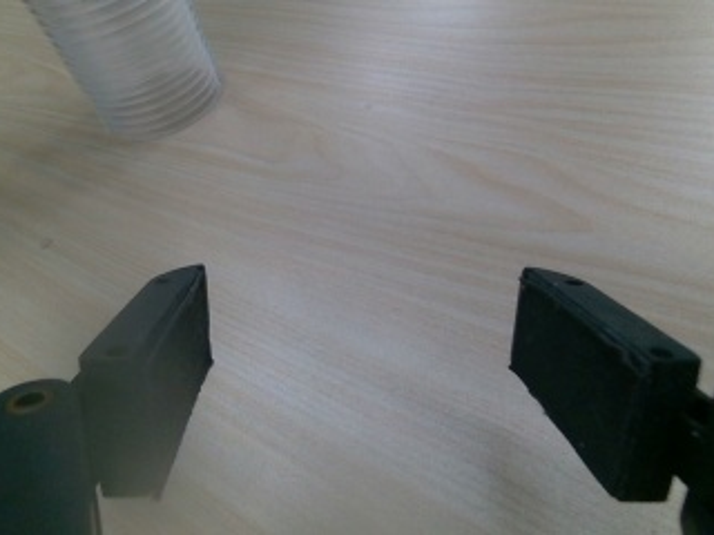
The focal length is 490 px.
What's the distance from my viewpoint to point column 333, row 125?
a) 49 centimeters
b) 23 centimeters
b

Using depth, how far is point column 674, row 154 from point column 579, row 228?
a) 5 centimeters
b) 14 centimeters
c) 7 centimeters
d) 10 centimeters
a

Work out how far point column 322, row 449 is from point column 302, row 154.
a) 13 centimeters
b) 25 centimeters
a

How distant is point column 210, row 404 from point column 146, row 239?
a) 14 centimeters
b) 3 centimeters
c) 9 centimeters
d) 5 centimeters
c

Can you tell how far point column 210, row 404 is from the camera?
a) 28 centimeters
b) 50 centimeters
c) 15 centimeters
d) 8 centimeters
c

